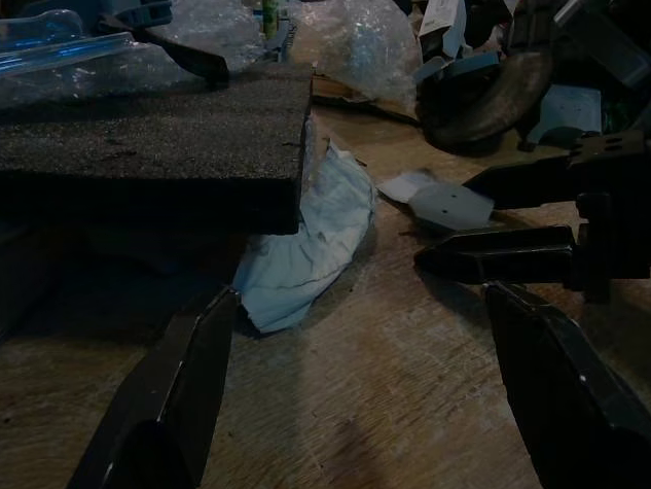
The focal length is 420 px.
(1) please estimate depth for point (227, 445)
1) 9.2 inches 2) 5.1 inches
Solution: 2)
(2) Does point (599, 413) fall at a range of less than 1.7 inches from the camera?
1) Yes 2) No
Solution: 2)
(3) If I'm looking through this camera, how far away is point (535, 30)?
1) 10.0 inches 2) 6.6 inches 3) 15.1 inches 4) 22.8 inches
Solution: 3)
